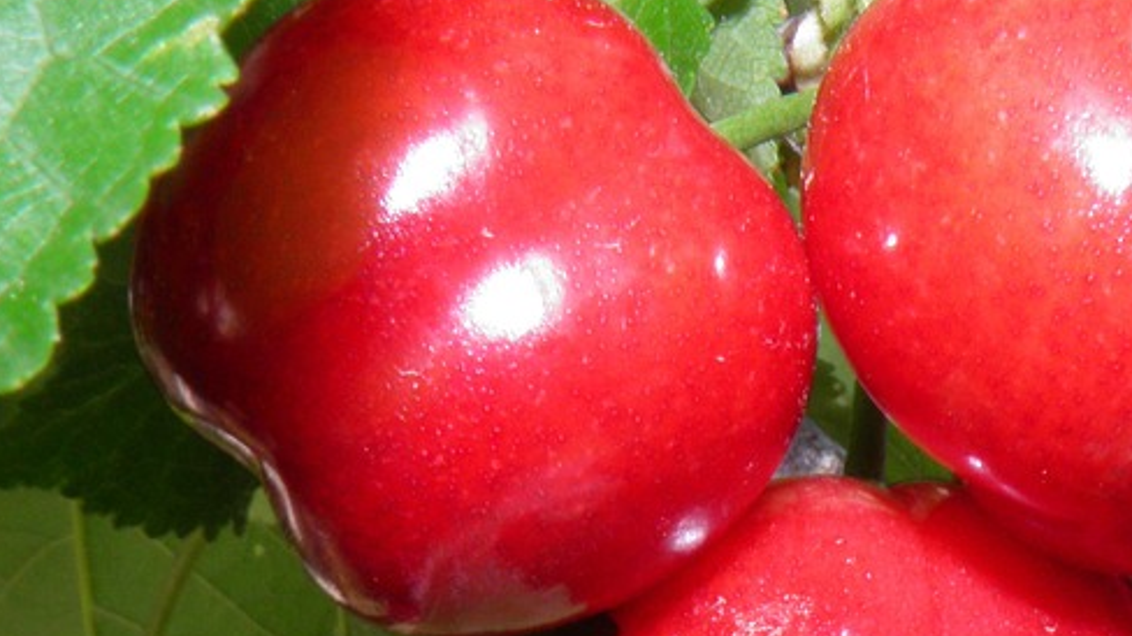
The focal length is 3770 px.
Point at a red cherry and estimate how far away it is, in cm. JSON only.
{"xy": [476, 298], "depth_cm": 14.5}
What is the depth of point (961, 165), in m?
0.14
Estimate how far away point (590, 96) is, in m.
0.15
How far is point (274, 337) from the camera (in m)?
0.15
